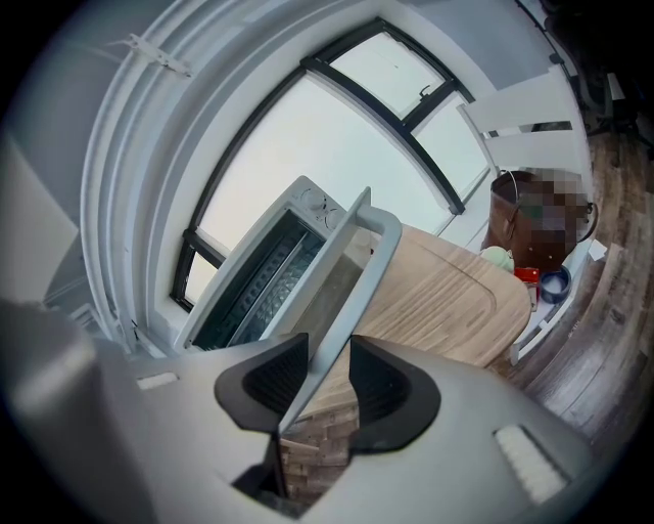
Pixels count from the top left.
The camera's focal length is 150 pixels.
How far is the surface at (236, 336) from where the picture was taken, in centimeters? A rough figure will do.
~25 cm
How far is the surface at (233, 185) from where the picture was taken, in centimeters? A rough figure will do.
~103 cm
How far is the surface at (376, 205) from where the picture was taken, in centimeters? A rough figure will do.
~110 cm
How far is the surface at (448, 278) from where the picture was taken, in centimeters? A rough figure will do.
~19 cm
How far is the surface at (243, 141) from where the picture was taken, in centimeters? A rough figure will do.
~90 cm
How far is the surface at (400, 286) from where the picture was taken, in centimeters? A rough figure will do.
~27 cm
